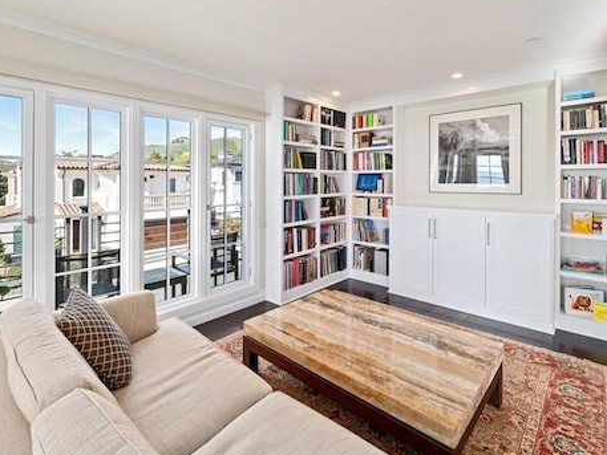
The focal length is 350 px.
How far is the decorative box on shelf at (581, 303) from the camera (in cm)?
301.4
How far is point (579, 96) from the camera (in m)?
3.00
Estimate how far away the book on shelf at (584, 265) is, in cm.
304.5
